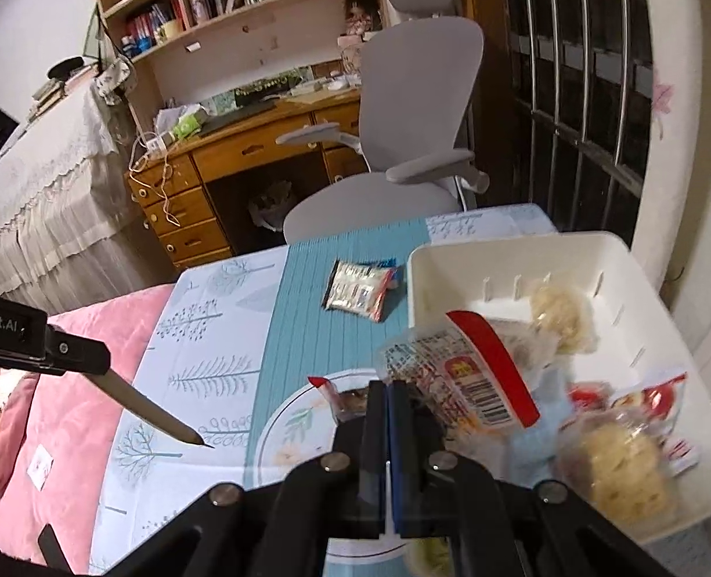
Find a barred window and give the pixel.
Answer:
(575, 42)

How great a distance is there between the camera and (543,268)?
0.37m

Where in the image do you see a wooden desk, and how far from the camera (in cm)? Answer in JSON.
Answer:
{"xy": [232, 158], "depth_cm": 121.9}

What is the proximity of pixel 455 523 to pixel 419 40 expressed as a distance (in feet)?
3.52

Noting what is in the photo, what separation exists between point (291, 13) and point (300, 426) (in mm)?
1687

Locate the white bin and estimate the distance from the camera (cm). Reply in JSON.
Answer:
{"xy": [662, 318], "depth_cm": 23.4}

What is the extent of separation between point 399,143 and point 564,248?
2.422ft

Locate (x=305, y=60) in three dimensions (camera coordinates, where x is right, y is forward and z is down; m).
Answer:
(-0.258, 1.416, -1.070)

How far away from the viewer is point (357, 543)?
0.799 ft

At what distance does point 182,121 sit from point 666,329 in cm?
162.8

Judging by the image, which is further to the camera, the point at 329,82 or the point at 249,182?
the point at 249,182

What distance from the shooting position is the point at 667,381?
210 mm

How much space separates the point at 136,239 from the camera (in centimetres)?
138.2

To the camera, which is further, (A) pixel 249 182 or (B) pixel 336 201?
(A) pixel 249 182

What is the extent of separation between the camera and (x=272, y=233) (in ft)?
5.71

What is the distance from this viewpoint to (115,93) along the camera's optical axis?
3.679ft

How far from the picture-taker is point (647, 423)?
184 millimetres

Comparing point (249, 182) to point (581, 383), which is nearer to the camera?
point (581, 383)

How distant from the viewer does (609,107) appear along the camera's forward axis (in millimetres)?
455

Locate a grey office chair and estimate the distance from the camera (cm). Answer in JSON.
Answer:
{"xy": [413, 141], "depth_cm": 92.2}

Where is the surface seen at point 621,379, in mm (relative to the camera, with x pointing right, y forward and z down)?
(273, 282, 94)
